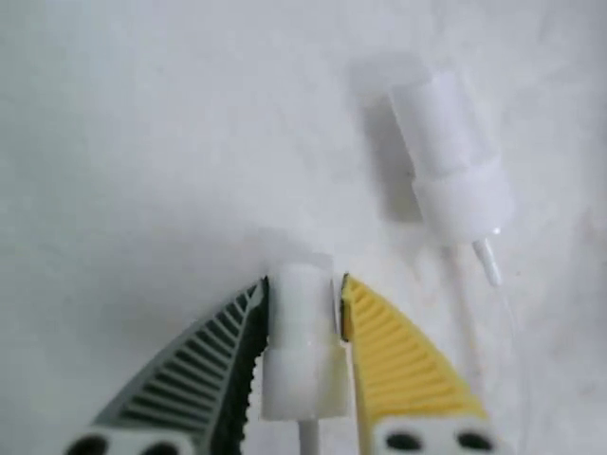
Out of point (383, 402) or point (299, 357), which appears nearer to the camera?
point (383, 402)

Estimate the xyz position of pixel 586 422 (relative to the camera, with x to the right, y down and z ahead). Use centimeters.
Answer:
(9.7, 6.6, 14.3)

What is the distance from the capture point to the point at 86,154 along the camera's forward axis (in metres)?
0.123

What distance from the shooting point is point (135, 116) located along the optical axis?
11.9cm

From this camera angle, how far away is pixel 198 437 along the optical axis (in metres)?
0.079

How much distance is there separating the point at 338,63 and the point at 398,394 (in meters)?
0.081

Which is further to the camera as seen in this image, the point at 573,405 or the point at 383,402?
the point at 573,405

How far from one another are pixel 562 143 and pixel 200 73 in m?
0.099

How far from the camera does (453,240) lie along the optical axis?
11.2cm

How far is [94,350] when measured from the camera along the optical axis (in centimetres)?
14.4

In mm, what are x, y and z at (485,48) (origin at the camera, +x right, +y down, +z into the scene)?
(48, -45, 110)

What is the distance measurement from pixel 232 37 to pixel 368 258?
0.072 metres

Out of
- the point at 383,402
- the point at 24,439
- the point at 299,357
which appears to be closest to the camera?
the point at 383,402

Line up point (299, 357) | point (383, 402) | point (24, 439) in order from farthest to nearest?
point (24, 439)
point (299, 357)
point (383, 402)

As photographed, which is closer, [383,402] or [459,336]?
[383,402]

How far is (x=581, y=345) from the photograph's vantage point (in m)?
0.134

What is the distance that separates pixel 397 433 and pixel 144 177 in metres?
0.093

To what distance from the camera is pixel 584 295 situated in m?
0.129

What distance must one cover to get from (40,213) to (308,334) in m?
0.087

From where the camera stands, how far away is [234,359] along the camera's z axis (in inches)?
3.80

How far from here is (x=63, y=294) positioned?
137 millimetres

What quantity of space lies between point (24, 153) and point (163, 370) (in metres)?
0.078

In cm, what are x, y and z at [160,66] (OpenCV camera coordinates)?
(-3.6, -4.2, 11.5)
